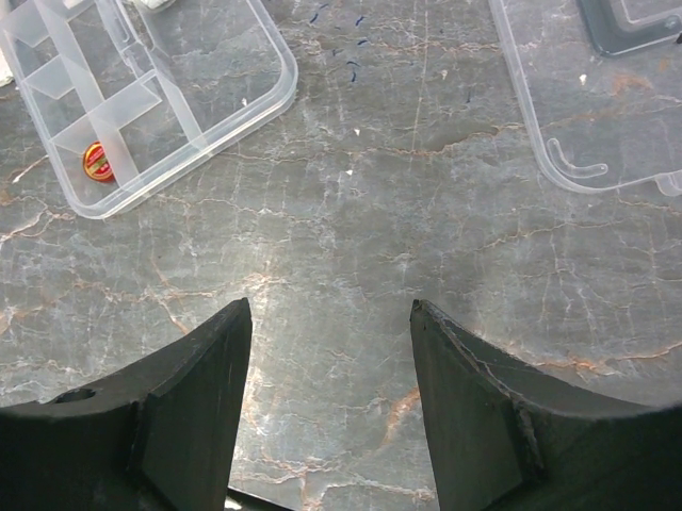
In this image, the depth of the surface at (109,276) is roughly 28.7 cm.
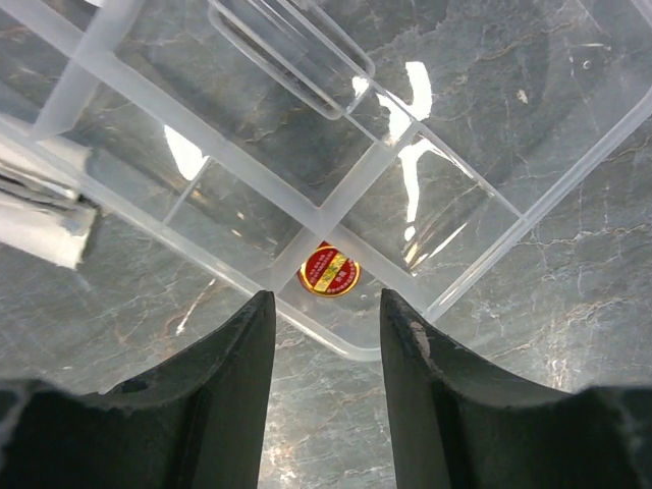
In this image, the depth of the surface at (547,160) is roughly 17.3 cm.
